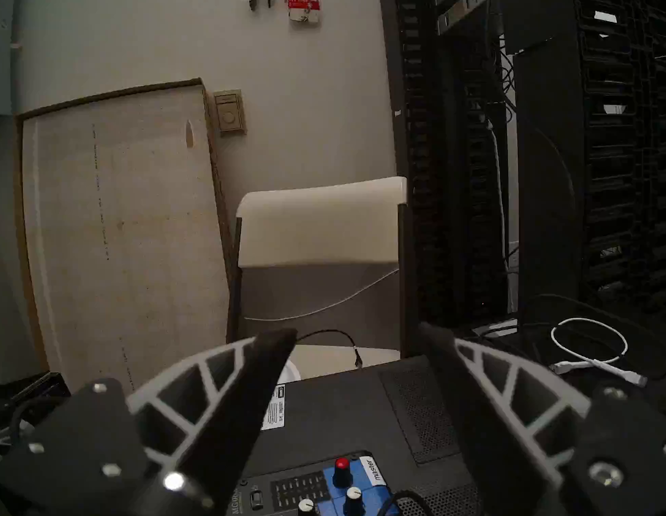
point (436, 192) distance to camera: 1.035 metres
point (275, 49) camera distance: 0.997 metres
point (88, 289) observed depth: 0.932 metres
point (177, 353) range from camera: 0.974 metres
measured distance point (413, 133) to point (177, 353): 0.968 metres
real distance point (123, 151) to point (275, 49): 0.562 metres
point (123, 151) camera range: 0.903 metres
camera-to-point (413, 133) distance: 0.973 metres
